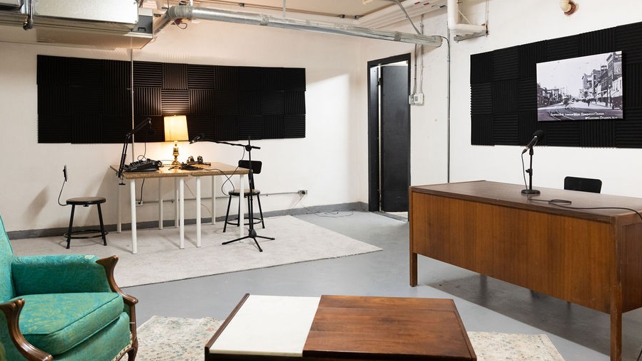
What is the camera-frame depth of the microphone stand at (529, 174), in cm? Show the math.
Edge pixels: (527, 149), (534, 197)
Real size across the view ~ 33.9 cm
Size in pixels = sqrt((534 - 527)**2 + (197 - 149)**2) = 49 px
Focal length ~ 560 px
Depth = focal length * real size / size in pixels = 560 * 33.9 / 49 = 387.4 cm
